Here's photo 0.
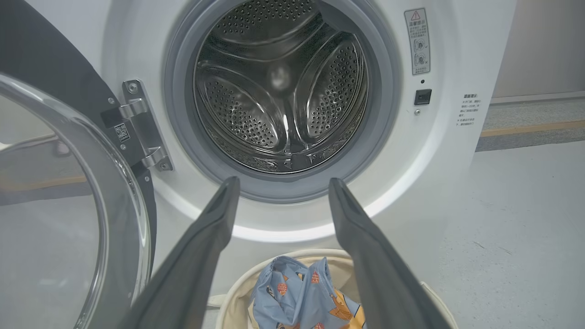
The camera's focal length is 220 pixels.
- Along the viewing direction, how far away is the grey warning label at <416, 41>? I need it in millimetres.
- 284 mm or so.
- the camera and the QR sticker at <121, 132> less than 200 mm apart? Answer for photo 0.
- No.
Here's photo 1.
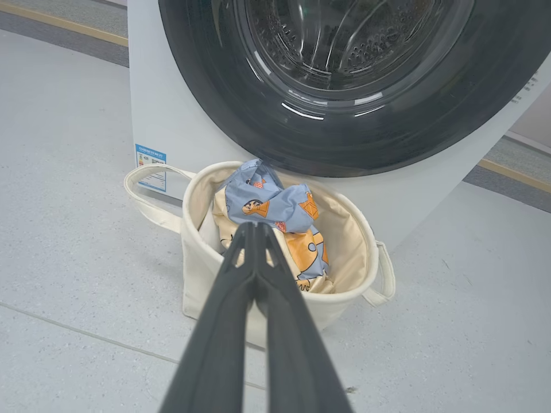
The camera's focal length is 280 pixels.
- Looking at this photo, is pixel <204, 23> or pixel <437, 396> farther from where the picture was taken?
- Pixel <437, 396> sits farther back.
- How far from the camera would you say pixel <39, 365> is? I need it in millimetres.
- 400 mm, roughly.
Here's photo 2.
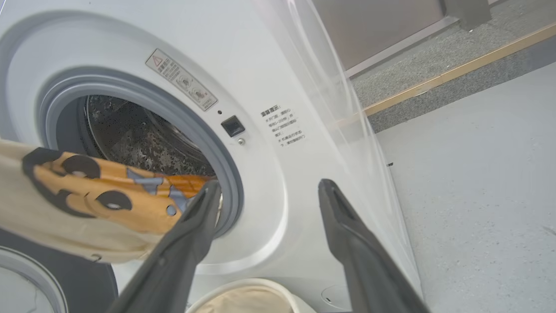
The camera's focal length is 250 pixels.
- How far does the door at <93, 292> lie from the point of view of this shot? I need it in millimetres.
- The camera is 445 mm from the door at <93, 292>.
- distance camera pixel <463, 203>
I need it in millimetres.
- That's 575 mm.
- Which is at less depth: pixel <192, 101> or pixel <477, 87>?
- Pixel <192, 101> is nearer.
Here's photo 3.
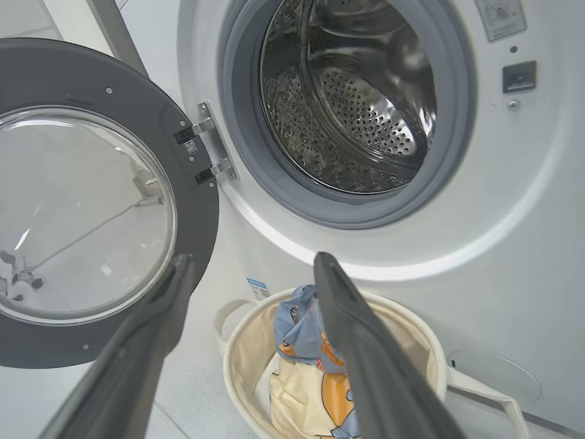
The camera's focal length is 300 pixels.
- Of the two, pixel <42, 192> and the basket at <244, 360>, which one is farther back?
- The basket at <244, 360> is the farther one.
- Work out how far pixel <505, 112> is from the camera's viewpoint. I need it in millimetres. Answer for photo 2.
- About 704 mm.
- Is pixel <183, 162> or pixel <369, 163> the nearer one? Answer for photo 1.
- Pixel <369, 163> is in front.
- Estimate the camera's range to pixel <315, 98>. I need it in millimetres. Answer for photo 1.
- I'd estimate 458 mm.
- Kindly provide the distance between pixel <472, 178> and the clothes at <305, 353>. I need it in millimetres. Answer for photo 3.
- Close to 287 mm.
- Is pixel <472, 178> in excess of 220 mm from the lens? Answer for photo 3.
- Yes.
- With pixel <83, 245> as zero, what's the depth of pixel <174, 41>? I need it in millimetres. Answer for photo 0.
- Pixel <174, 41> is 44 mm farther back.
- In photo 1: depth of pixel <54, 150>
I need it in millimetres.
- It's roughly 719 mm from the lens.
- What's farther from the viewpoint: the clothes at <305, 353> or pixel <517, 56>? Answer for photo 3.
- The farther one is the clothes at <305, 353>.
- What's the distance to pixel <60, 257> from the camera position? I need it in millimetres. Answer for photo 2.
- Looks like 414 mm.
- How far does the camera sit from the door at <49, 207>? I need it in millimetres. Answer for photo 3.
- Its depth is about 354 mm.
